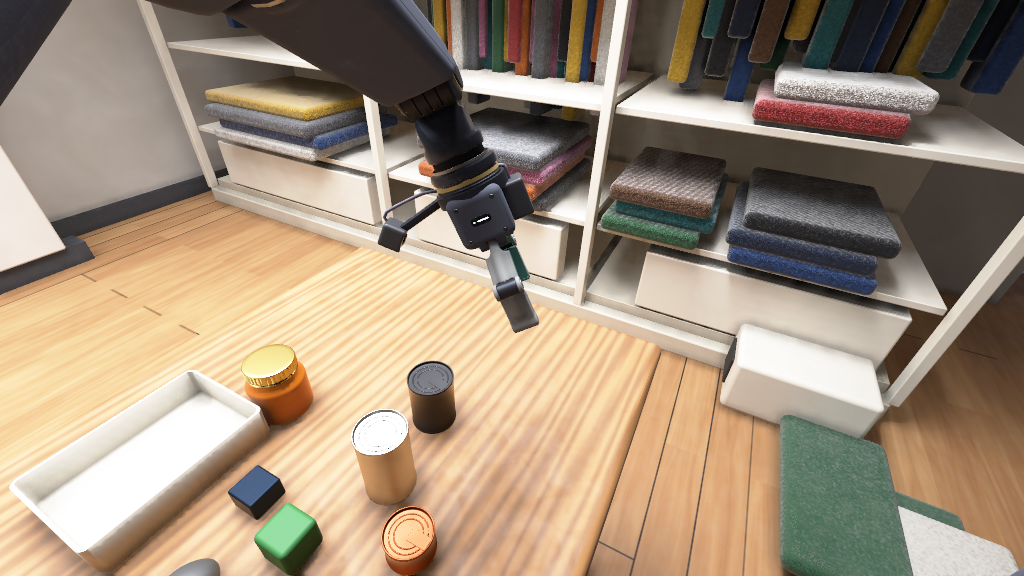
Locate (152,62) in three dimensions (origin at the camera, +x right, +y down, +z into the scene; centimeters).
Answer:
(-209.1, -131.1, 251.8)

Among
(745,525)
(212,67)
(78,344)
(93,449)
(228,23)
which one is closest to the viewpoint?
(93,449)

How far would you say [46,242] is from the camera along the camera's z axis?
2.037 meters

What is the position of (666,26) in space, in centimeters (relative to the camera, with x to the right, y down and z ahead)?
(68.9, -116.6, 193.1)

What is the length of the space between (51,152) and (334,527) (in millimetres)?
2978

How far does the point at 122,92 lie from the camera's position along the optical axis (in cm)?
243.7

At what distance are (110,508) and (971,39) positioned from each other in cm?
213.8

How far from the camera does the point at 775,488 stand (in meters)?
1.318

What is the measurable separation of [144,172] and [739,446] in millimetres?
3452

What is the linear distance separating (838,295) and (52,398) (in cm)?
271.6

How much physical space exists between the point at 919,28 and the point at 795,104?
453 millimetres

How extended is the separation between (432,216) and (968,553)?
210.0 centimetres

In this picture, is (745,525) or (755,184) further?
(755,184)

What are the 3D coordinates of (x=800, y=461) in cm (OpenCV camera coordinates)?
(87.0, 52.3, 130.6)

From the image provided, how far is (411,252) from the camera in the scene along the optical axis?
7.288 feet

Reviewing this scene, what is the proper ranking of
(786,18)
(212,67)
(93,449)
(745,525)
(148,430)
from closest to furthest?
(93,449) < (148,430) < (745,525) < (786,18) < (212,67)

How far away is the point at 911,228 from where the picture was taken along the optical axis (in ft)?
7.104

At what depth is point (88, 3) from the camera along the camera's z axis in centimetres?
221.5

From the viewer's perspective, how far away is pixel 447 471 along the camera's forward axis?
21.67 inches

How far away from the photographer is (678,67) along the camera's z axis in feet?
5.172

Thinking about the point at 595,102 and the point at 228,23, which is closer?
the point at 595,102

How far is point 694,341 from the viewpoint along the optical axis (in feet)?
5.656

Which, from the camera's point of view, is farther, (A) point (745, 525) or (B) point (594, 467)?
(A) point (745, 525)
